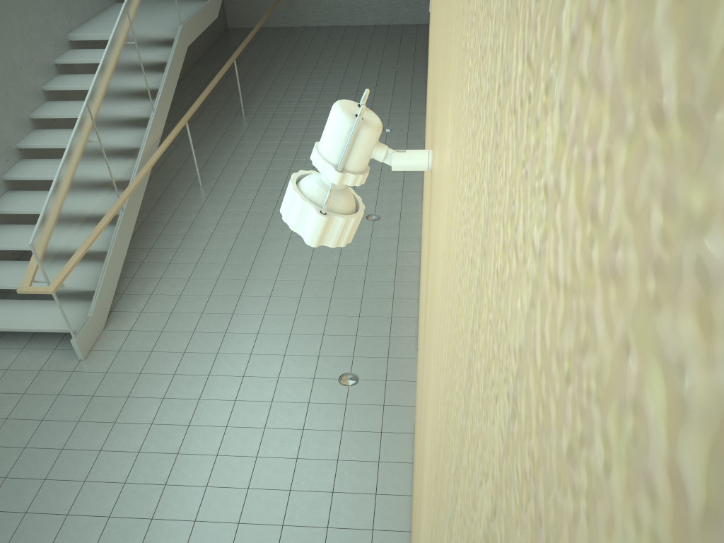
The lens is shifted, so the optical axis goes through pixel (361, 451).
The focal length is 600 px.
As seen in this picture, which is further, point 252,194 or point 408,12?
point 408,12

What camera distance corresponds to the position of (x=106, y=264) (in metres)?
6.04

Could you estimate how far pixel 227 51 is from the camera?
41.7 ft

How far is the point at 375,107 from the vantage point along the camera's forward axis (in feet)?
33.2

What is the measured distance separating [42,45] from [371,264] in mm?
4976

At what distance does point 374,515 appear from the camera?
4329 mm

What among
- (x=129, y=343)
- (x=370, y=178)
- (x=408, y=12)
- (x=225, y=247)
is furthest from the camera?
(x=408, y=12)

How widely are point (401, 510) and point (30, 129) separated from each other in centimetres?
665

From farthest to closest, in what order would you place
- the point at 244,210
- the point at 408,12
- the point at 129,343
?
the point at 408,12 > the point at 244,210 > the point at 129,343

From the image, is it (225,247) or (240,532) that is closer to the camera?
(240,532)

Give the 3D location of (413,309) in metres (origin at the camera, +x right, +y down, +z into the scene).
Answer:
(0.52, -1.43, 6.06)

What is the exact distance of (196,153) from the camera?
29.6 ft

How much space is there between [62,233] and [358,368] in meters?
2.86

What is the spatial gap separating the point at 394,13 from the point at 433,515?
1665 cm

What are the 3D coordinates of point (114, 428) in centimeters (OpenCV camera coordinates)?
(-208, -19, 504)

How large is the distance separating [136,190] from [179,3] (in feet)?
9.70

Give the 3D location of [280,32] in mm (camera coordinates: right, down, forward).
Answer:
(-1859, -9544, 13677)

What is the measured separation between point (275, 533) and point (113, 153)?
4.49 m

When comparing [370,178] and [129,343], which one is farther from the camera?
[370,178]

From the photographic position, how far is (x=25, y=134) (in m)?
7.09

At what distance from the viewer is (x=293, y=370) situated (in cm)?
548

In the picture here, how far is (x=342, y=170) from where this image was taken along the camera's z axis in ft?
2.66

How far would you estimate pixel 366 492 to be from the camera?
176 inches
